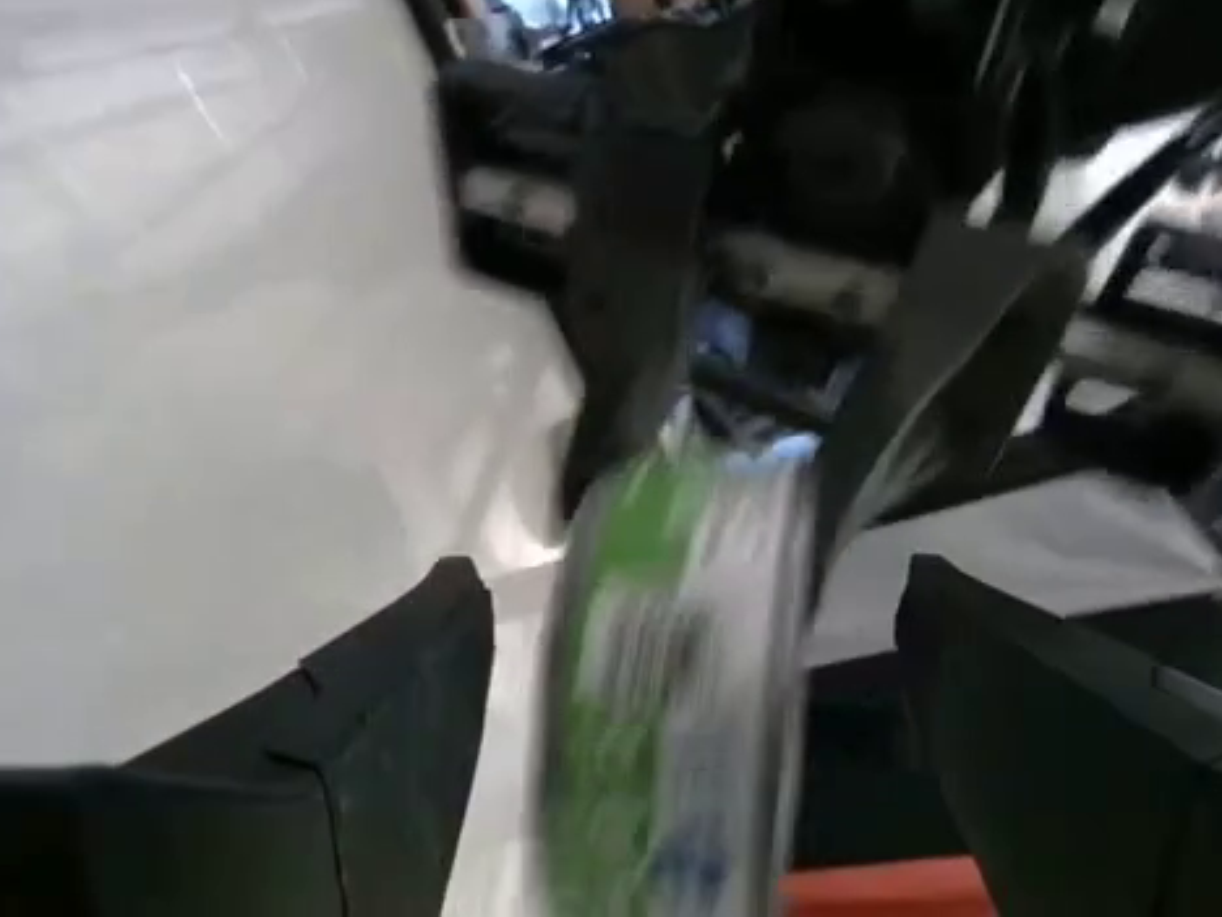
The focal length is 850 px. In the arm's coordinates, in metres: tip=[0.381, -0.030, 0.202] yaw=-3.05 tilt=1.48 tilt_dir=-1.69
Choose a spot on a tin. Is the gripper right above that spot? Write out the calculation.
Tin: at (669, 670)
Where the gripper would land: (691, 601)
Offset right in the image ≈ 0.007 m (as if seen from straight overhead; perspective puts the point's pixel left of the landing spot)
Offset up in the image ≈ -0.006 m
Image right, in the arm's axes = (cos(yaw), sin(yaw)) = (cos(-3.05), sin(-3.05)) = (-0.996, -0.091)
Image up, in the arm's axes = (-sin(yaw), cos(yaw)) = (0.091, -0.996)
Move = offset right * image right + offset up * image up = 0.007 * (-0.996, -0.091) + (-0.006) * (0.091, -0.996) = (-0.008, 0.005) m
Goal = tip + move = (0.381, -0.030) + (-0.008, 0.005) = (0.373, -0.025) m
Length of the move = sqrt((-0.008)^2 + 0.005^2) = 0.009 m
Lined up (within 0.02 m)? 0.009 < 0.02, so yes
